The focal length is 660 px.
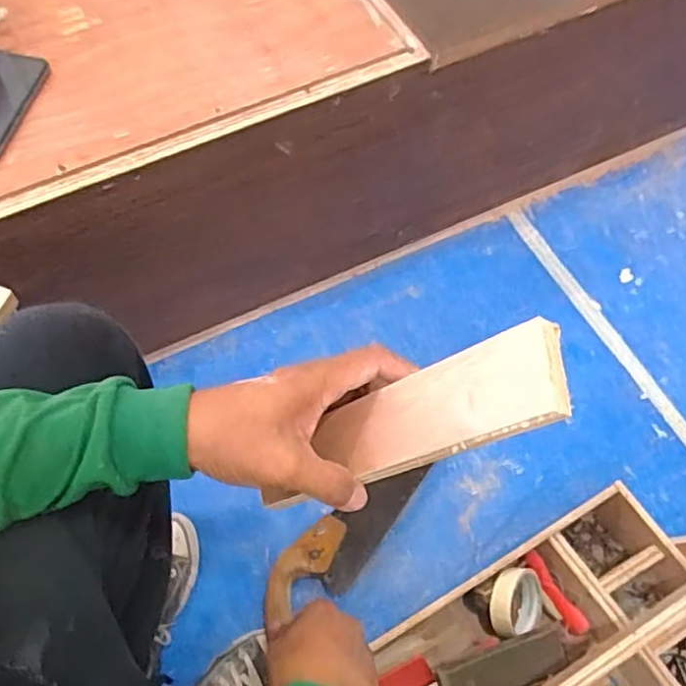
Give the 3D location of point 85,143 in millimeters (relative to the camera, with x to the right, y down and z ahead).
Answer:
(-269, -197, 709)

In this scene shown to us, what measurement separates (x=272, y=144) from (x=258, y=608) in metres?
0.547

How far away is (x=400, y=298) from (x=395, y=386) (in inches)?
25.67

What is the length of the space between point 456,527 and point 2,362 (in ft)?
2.040

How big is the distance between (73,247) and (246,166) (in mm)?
210

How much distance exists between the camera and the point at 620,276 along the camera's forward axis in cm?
111.2

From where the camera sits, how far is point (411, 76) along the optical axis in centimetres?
81.8

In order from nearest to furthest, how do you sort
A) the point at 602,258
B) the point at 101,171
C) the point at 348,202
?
the point at 101,171
the point at 348,202
the point at 602,258

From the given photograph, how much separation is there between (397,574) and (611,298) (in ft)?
1.839

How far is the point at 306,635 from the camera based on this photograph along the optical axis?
1.500 ft

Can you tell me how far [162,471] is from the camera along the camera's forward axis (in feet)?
1.290

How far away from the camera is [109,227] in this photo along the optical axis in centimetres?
71.7

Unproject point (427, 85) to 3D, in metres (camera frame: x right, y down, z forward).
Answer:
(0.089, -0.279, 0.836)

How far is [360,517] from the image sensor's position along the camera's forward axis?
2.758ft

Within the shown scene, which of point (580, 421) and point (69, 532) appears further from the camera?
point (580, 421)

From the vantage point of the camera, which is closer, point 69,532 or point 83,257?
point 69,532

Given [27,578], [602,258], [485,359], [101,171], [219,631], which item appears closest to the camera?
[485,359]

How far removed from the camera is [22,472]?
0.367m

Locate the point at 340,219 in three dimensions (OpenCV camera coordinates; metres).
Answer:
(-0.009, -0.150, 0.909)

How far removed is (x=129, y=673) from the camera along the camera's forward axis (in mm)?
398

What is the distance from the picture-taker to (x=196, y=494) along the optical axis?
831 millimetres

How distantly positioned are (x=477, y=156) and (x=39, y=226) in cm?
58.1

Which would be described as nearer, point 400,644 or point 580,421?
point 400,644
